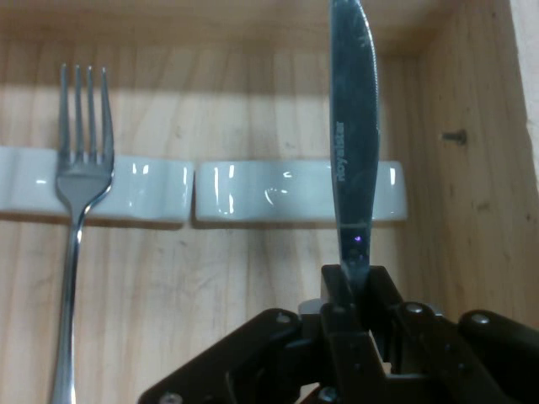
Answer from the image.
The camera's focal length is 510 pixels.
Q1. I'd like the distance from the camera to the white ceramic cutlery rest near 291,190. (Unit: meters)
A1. 0.270 m

